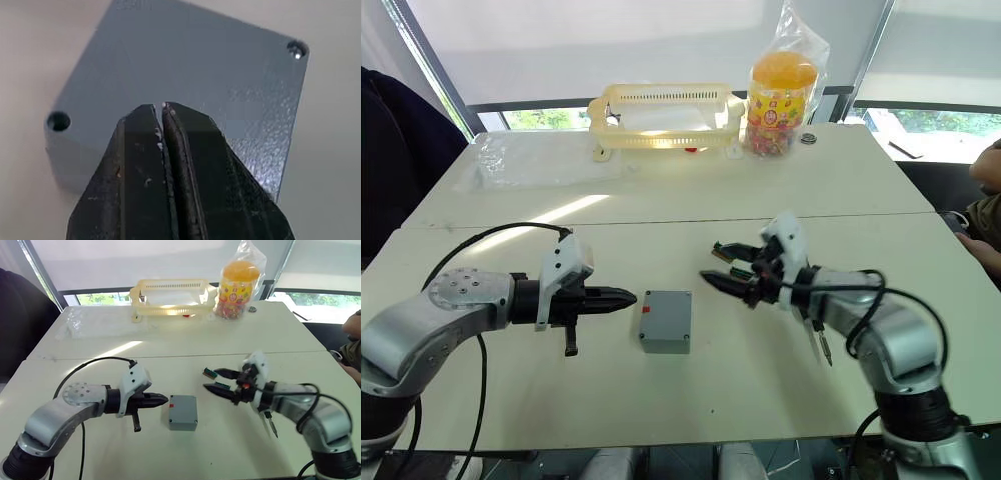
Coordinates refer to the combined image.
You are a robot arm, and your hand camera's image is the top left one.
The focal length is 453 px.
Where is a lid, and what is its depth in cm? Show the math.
Position in the image: (191, 78)
Edge pixels: (67, 79), (292, 130)
Span in the image = √((292 − 67)² + (130 − 79)²) = 231 px
True span ≈ 7.8 cm
Distance from the camera = focal length × true span ÷ span in the image = 453 × 7.8 ÷ 231 = 15.3 cm
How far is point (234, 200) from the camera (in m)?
0.065
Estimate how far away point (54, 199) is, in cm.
18.8
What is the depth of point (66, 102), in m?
0.150
